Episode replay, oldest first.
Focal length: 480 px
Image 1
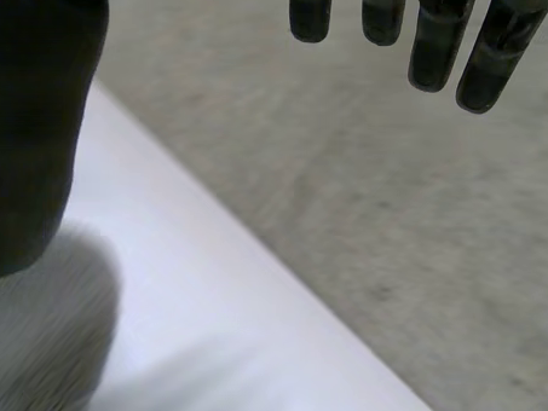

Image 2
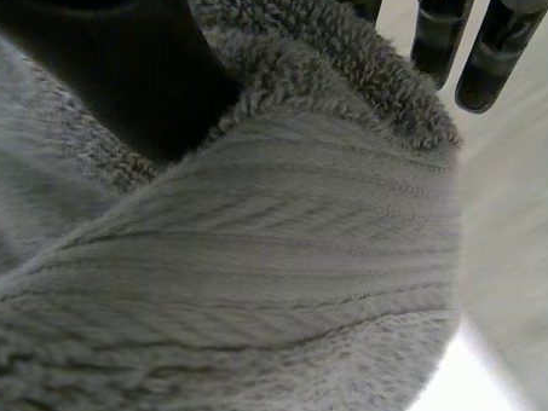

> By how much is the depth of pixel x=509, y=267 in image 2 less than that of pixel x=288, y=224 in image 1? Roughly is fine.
17 cm
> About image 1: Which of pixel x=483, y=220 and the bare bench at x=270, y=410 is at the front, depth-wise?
the bare bench at x=270, y=410
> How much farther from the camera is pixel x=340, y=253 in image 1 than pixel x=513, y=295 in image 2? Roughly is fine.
15 cm
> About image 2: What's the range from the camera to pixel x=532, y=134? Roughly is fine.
54 cm
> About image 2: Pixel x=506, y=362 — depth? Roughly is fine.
54 cm
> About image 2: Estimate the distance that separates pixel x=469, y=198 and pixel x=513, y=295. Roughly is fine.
13 cm
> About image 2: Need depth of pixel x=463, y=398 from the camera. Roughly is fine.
48 cm
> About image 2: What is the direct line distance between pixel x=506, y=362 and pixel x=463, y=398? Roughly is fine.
9 cm
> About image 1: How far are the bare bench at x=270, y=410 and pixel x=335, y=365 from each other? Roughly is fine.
16 cm
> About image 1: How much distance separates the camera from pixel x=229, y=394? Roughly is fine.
43 cm
